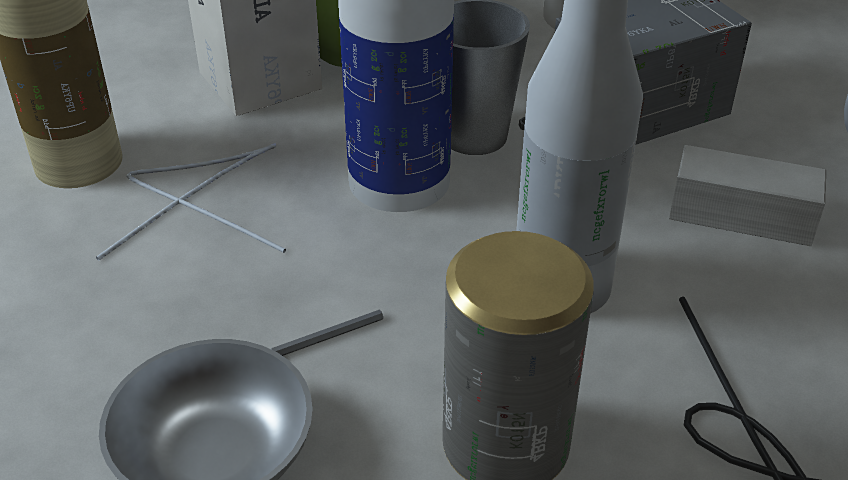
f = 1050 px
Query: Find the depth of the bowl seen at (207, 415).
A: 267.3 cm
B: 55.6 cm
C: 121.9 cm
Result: B: 55.6 cm
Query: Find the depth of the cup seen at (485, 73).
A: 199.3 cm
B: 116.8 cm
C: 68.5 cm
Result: C: 68.5 cm
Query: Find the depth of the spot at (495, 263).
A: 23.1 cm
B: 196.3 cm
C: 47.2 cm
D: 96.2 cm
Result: C: 47.2 cm
